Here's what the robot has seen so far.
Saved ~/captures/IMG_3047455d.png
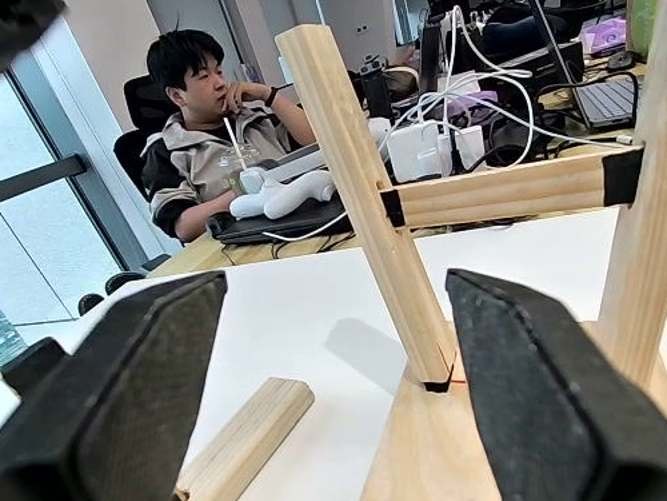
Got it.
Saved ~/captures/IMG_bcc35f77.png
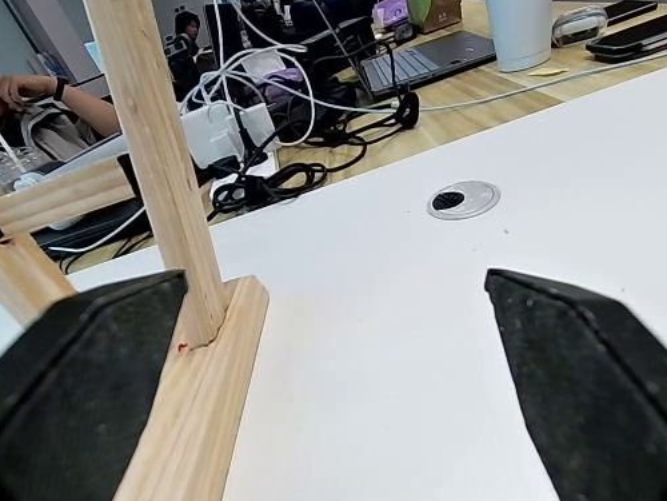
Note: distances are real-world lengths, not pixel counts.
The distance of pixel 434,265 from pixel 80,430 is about 24.2 cm.
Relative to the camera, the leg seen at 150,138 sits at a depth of 19.8 cm.
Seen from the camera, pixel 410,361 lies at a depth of 21.6 cm.
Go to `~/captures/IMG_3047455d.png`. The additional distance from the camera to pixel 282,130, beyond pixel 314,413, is 104.5 cm.
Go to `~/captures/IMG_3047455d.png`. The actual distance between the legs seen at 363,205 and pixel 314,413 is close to 15.4 cm.
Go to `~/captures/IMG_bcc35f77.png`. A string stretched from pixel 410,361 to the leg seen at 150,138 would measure 17.4 cm.
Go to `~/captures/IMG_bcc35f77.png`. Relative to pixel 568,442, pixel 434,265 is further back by 20.9 cm.
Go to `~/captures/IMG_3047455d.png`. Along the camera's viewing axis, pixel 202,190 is 113.3 cm out.
